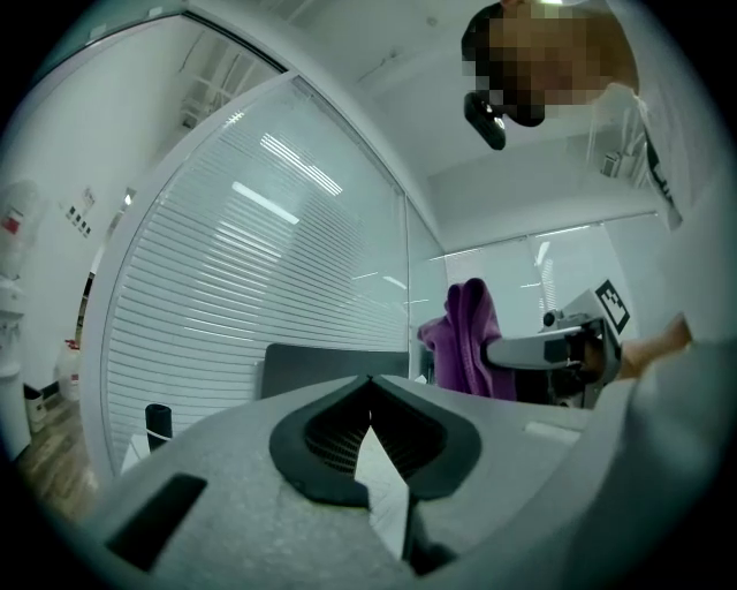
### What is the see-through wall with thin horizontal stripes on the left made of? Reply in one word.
Glass

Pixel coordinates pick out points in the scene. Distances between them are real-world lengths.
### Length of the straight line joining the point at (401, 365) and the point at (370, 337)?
In the real scene, the point at (401, 365) and the point at (370, 337) are separated by 0.255 m, point to point.

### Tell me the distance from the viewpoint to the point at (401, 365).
The estimated depth of the point at (401, 365) from the camera is 0.879 m.

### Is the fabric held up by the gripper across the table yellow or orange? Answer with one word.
Purple

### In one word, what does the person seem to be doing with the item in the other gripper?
Holding

